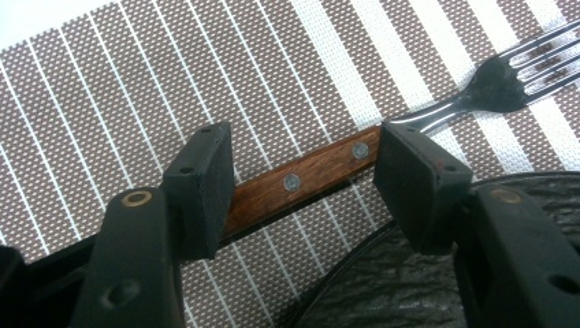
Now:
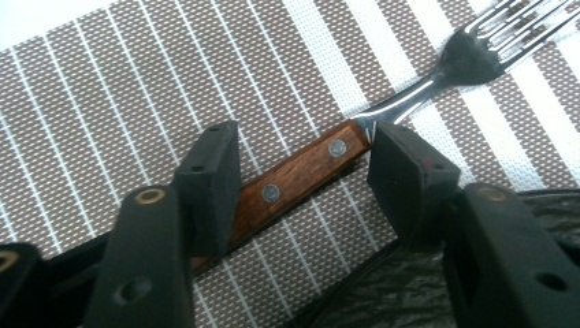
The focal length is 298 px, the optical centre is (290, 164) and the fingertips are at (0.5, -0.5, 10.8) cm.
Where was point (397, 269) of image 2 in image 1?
[396, 246]
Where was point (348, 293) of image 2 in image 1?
[350, 268]
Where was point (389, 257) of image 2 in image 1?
[388, 234]
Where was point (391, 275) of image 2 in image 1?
[391, 251]
